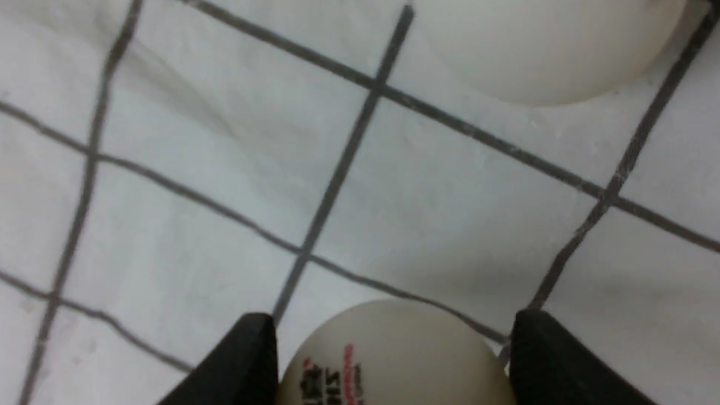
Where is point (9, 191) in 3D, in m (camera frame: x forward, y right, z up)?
(0.148, -0.076, 0.003)

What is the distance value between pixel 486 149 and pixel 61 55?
8.6 centimetres

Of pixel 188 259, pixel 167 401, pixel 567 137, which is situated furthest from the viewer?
pixel 188 259

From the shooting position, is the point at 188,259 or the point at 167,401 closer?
the point at 167,401

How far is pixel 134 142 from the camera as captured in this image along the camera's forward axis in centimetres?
14.0

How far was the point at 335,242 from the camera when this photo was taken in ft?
0.463

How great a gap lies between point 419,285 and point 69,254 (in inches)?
3.07

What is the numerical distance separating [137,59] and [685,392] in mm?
131

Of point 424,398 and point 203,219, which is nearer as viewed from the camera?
point 424,398

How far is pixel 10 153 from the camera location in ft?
0.476

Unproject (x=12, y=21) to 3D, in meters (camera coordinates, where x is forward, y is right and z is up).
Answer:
(0.134, -0.069, 0.036)

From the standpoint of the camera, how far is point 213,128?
0.136 metres

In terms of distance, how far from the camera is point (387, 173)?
0.134 m

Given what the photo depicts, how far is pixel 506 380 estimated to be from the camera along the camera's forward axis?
11.0 cm

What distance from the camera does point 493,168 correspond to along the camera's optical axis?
0.131 m

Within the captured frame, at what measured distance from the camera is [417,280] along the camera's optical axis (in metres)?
0.141

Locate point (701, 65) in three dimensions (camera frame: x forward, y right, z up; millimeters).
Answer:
(119, 61, 24)

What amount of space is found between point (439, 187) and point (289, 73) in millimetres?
37

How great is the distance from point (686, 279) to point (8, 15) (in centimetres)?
14.3

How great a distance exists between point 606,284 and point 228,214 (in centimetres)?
7.9

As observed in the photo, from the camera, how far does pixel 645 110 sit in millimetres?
123

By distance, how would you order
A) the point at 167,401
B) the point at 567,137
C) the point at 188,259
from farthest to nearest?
the point at 188,259 > the point at 567,137 > the point at 167,401

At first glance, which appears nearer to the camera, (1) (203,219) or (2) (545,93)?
(2) (545,93)
